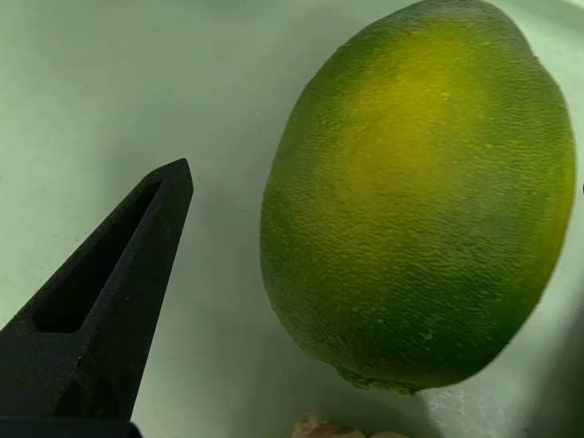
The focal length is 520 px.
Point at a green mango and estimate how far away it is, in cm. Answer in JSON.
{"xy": [417, 194], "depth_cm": 8.9}
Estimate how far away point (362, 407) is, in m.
0.150
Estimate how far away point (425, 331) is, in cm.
9.2
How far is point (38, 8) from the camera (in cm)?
14.9
